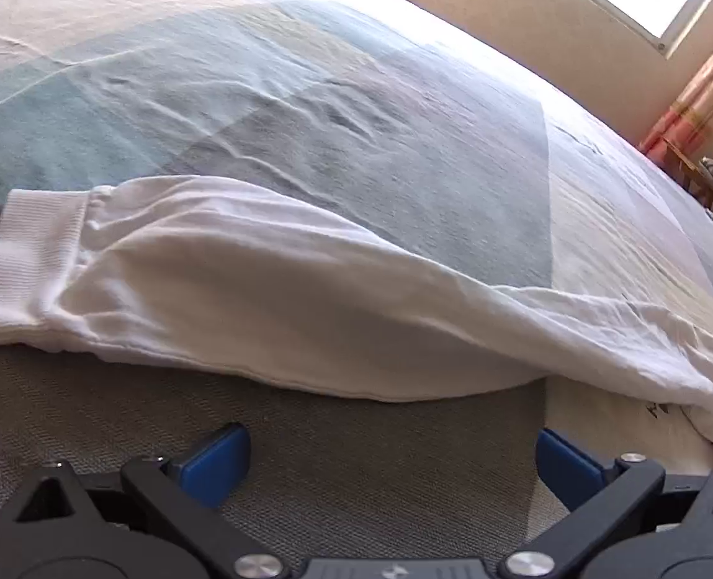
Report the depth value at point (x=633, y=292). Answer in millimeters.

373

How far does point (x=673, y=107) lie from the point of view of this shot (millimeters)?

1816

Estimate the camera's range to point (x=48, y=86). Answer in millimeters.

230

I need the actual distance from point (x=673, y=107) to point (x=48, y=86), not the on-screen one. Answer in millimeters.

2528

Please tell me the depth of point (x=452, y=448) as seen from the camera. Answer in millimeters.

174

